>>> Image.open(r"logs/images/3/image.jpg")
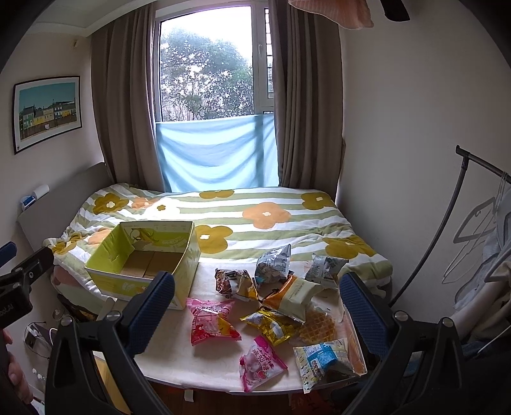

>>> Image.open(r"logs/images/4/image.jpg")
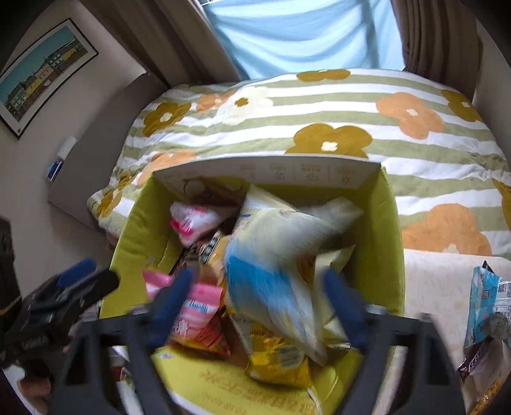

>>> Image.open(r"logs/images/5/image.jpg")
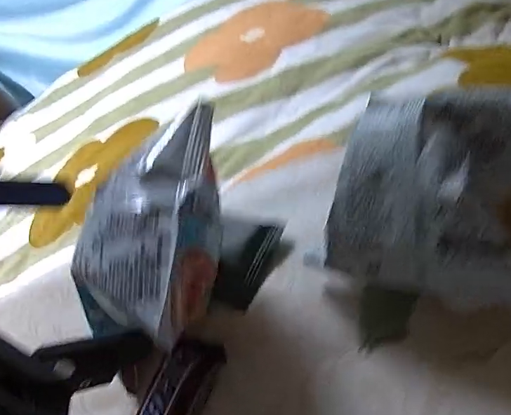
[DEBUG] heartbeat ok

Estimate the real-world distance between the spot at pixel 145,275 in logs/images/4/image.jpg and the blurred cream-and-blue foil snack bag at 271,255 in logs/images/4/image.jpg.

18.6 centimeters.

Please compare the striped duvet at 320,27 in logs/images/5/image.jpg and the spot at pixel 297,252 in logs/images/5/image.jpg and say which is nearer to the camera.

The spot at pixel 297,252 in logs/images/5/image.jpg.

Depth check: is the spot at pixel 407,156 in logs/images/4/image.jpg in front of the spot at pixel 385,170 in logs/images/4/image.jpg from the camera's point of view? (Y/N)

N.

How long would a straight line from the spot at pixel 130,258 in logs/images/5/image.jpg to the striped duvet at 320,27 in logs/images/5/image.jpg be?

70.4 centimeters.

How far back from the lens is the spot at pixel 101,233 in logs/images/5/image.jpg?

18.5 centimeters.

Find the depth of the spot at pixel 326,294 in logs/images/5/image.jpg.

21.2 centimeters.

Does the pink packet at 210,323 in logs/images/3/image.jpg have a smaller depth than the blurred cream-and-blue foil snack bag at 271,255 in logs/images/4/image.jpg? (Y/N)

N.

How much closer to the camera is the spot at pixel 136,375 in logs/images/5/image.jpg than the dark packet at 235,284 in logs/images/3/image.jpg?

23.2 centimeters.

